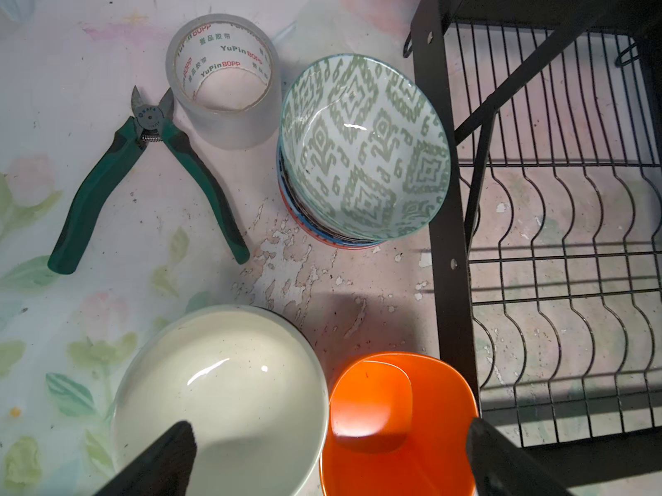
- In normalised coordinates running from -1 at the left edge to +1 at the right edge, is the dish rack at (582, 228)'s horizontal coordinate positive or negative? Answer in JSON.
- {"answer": "positive"}
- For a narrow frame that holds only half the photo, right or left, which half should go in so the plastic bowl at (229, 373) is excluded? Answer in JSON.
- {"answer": "right"}
